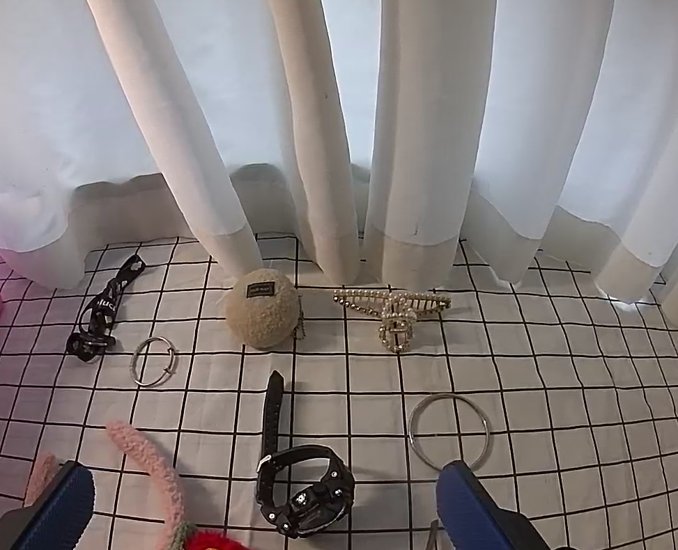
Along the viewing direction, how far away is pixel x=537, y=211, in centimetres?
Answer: Depth: 37.9 centimetres.
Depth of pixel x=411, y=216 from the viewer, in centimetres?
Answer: About 35.8 centimetres.
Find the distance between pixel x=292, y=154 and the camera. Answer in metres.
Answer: The camera is 0.357 metres from pixel x=292, y=154.
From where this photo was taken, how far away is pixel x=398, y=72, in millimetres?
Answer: It's about 273 millimetres away.
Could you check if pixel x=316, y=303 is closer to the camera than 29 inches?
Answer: yes
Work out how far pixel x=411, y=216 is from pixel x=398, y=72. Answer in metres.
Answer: About 0.126 metres, straight-line.
